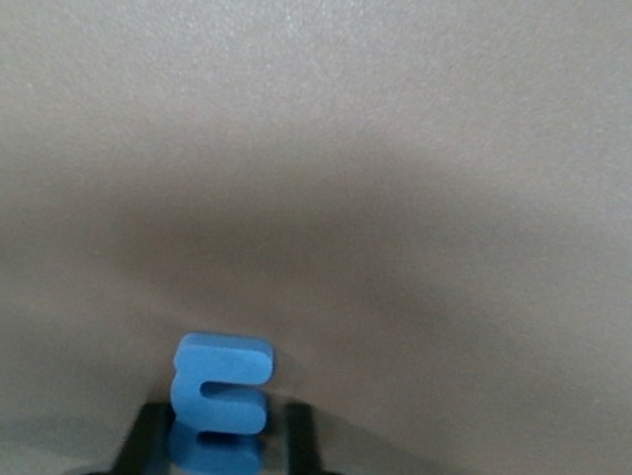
The point at (x=233, y=175) lies at roughly 140 millimetres from the camera.
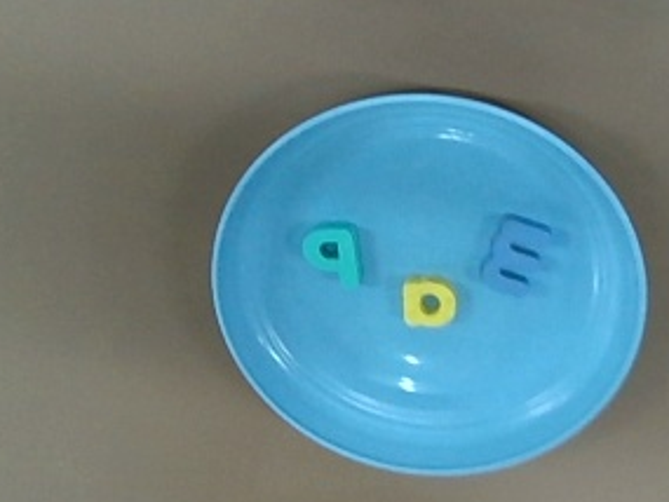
The point at (x=245, y=5) lies at roughly 391 millimetres from the camera.
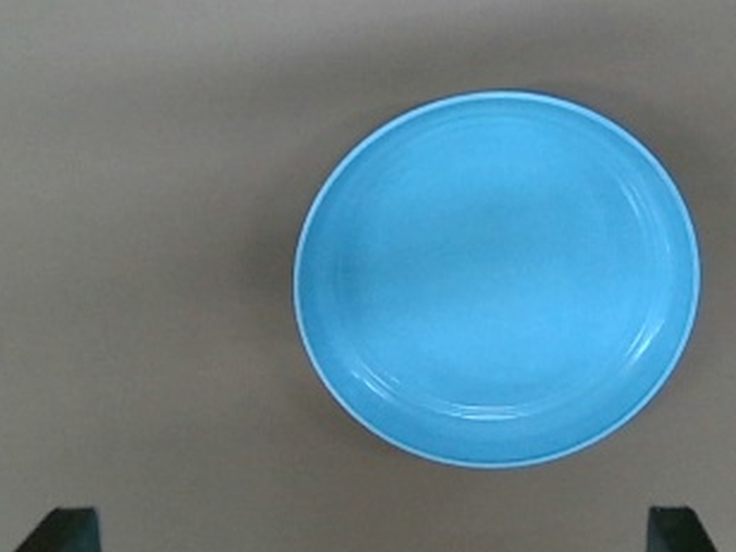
The point at (x=94, y=115) lies at roughly 451 millimetres from the camera.
